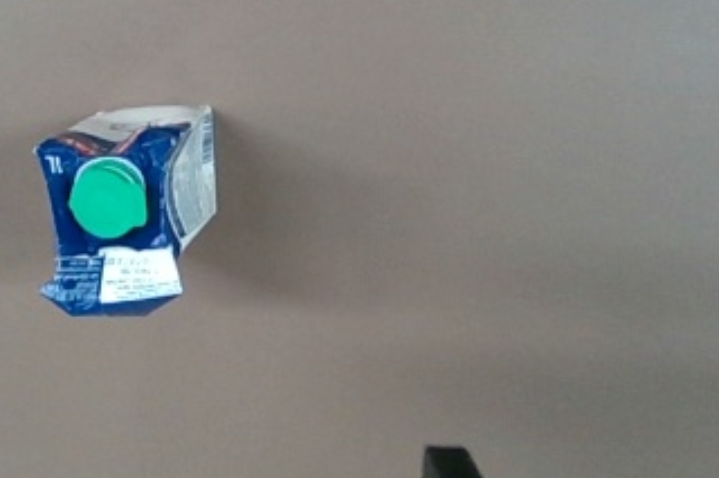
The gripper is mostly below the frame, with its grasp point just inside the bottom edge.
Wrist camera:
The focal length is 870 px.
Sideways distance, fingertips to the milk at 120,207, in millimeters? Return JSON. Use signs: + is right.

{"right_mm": -34}

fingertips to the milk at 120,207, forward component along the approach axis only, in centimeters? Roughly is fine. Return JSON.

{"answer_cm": 20}

